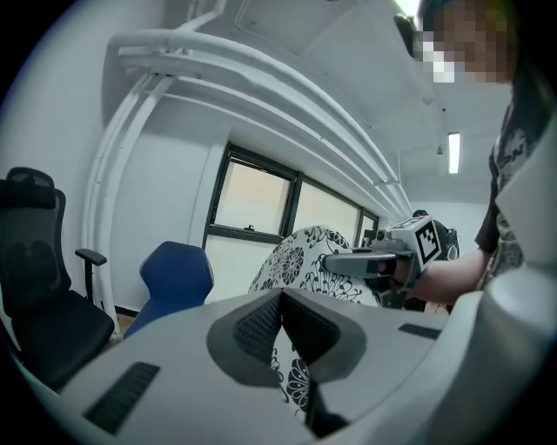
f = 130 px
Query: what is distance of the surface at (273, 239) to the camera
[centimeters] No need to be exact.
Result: The surface at (273, 239) sits about 152 centimeters away.
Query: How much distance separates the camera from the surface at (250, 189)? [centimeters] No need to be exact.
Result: The depth is 141 centimeters.
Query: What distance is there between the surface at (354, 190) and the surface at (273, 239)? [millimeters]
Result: Roughly 1388 millimeters.
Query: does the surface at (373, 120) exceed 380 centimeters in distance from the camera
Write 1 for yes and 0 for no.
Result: 0
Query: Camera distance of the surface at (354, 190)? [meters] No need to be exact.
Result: It's roughly 1.77 meters from the lens.
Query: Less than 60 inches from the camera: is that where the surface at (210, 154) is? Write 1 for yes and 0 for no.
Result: 1
